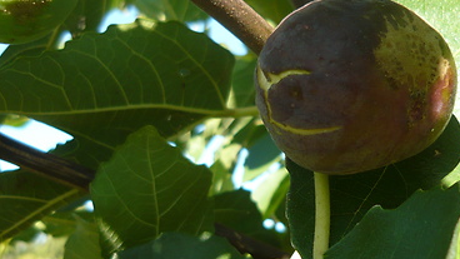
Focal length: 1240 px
The large green leaf at pixel (109, 83) appears at a camera distance of 17.2 inches.
Of the lobed leaf at pixel (150, 192) and the fig fruit at pixel (355, 84), the camera is farther from the lobed leaf.
